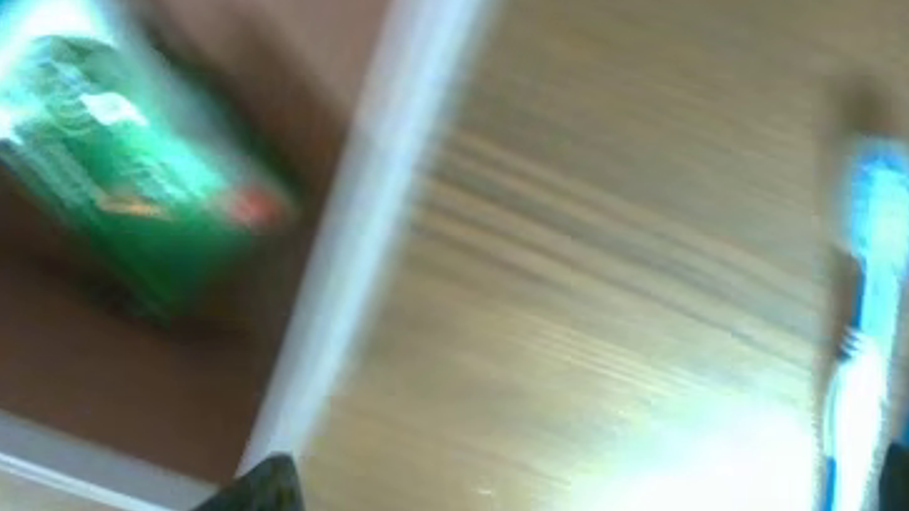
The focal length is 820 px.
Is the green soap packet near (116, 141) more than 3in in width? No
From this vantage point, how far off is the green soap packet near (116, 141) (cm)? 22.6cm
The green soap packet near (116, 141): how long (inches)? 3.5in
